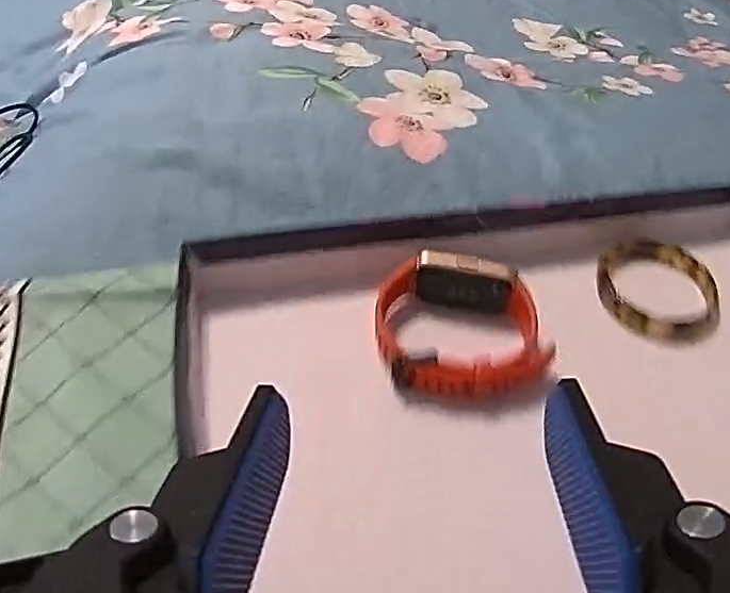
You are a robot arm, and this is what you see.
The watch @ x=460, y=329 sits 27.5 cm from the camera.
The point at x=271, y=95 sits 51.1 cm from the camera.
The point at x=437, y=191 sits 47.3 cm from the camera.
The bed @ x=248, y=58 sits 55.3 cm from the camera.
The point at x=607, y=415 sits 24.3 cm from the camera.
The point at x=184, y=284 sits 25.6 cm from the camera.
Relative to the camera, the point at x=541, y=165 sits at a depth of 50.0 cm.
